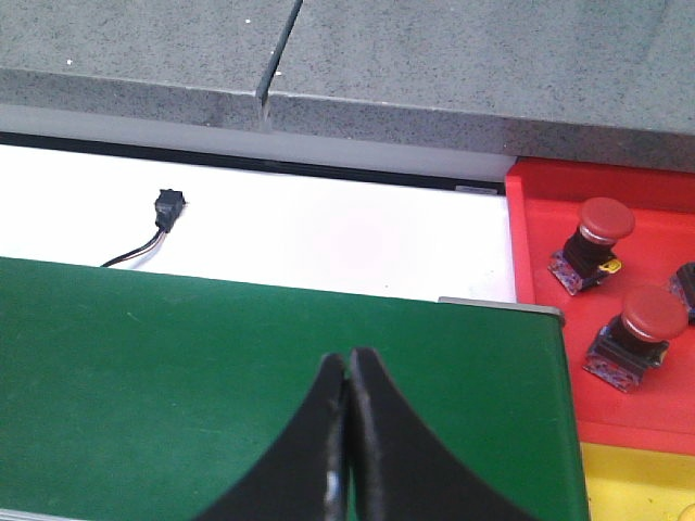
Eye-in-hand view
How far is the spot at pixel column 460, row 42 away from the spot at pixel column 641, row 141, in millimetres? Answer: roughly 176 millimetres
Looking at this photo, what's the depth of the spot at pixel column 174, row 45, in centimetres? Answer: roughly 47.6 centimetres
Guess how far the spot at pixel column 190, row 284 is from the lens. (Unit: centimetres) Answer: roughly 34.5 centimetres
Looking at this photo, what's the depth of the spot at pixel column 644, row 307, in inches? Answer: roughly 13.0 inches
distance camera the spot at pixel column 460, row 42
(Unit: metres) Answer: roughly 0.488 metres
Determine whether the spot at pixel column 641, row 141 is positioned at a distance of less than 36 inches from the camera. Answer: yes
